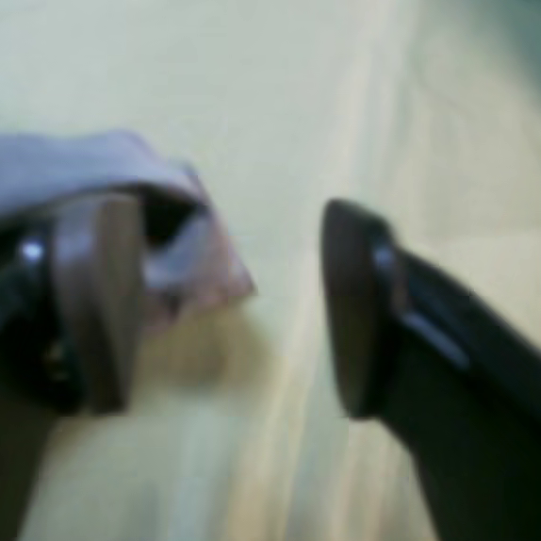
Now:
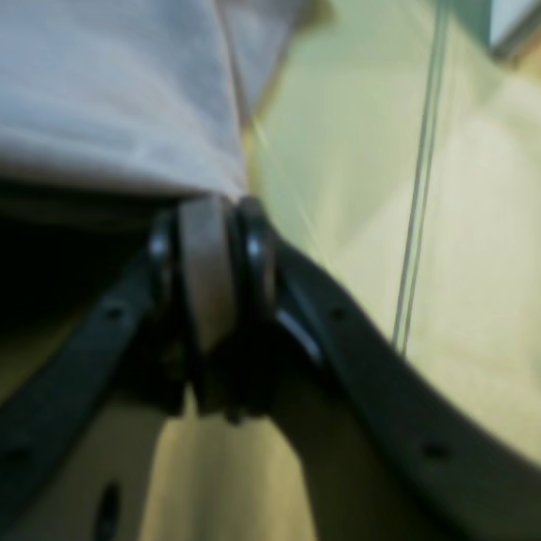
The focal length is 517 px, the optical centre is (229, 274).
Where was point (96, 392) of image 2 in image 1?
on the gripper
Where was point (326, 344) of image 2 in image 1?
on the gripper
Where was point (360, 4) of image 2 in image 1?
[489, 147]
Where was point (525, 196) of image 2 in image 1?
out of view
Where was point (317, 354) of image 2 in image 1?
on the gripper
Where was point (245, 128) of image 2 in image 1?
hidden
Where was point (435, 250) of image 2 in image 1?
out of view
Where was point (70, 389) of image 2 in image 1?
on the gripper
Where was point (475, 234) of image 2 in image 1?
out of view
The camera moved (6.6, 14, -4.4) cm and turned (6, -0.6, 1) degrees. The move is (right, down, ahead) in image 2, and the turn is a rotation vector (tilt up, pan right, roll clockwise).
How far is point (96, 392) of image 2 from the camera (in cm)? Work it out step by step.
In image 1: it moves with the camera, so can't triangulate
Estimated depth ≈ 6.8 cm
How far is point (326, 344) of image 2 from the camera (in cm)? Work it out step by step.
In image 1: it moves with the camera, so can't triangulate
Estimated depth ≈ 7.7 cm
